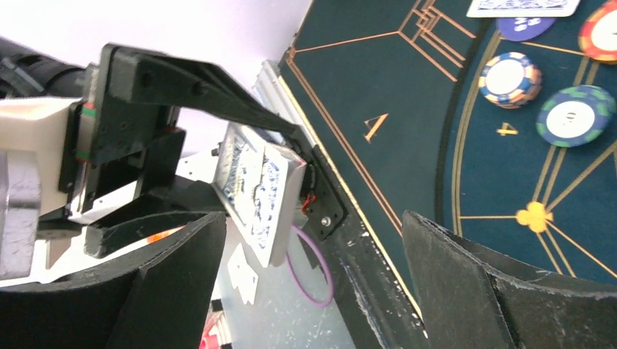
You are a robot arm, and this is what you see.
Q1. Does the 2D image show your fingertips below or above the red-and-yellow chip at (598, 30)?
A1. below

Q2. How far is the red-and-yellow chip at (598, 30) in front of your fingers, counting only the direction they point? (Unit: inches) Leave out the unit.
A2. 5.3

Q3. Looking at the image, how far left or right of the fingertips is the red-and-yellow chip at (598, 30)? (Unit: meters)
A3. 0.195 right

